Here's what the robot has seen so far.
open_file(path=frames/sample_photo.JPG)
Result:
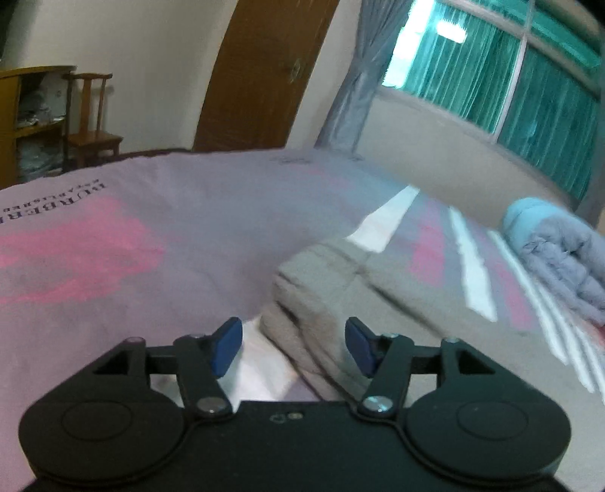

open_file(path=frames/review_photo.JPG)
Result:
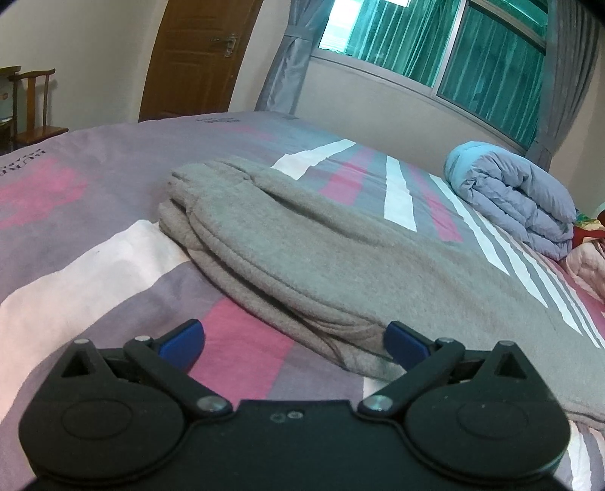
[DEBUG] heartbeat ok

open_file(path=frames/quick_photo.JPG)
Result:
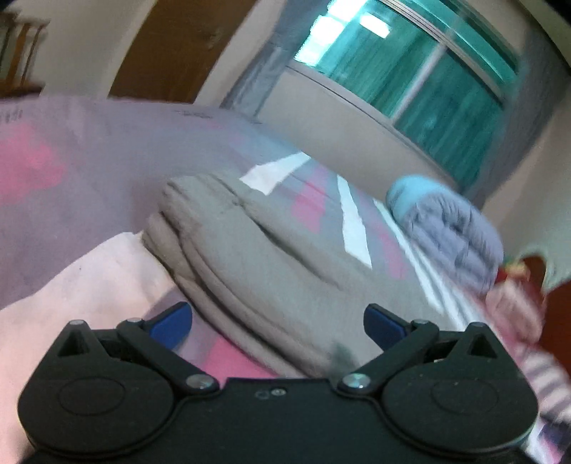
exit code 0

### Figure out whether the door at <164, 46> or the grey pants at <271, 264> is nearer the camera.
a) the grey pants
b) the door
a

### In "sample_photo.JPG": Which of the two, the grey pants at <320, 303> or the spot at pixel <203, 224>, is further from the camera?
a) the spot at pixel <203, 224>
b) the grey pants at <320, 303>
a

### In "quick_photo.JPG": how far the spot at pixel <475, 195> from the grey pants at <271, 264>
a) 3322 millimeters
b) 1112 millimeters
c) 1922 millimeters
c

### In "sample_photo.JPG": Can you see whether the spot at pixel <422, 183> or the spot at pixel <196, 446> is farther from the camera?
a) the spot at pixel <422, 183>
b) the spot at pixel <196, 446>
a

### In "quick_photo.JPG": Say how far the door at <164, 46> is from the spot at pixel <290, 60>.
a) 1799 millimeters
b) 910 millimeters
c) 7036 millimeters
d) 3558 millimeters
b

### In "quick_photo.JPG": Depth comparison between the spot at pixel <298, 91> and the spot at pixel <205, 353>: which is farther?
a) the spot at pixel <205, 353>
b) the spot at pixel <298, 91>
b

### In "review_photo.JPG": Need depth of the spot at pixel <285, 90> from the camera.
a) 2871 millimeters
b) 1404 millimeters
b

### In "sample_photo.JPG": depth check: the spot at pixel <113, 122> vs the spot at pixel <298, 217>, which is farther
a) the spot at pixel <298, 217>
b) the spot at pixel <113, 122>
b

